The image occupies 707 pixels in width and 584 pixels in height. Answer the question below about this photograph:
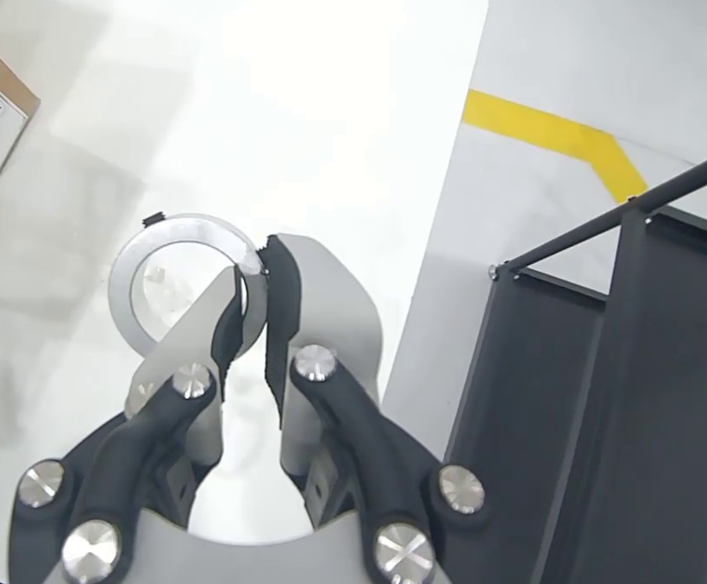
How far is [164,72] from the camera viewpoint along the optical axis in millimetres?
315

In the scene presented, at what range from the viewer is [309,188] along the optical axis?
0.32 m

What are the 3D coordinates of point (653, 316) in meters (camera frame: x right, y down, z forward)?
(0.380, 0.031, 0.590)

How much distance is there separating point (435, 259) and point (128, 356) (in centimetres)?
78.0

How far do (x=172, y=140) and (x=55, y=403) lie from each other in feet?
0.75

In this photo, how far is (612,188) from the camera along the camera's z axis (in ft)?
3.52

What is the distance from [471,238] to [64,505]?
997 millimetres

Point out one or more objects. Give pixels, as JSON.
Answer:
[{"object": "flat metal ring", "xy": [134, 266]}]

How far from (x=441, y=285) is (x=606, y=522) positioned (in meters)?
0.53

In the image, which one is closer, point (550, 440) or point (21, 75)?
point (21, 75)

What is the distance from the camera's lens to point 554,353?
92.7cm

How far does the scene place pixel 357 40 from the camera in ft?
1.12

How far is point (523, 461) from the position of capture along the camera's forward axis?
0.88m

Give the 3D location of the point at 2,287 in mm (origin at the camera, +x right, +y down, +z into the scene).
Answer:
(-279, -2, 278)

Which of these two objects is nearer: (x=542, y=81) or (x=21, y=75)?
(x=21, y=75)

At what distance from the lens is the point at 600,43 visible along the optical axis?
1138mm

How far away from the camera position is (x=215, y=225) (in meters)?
0.12
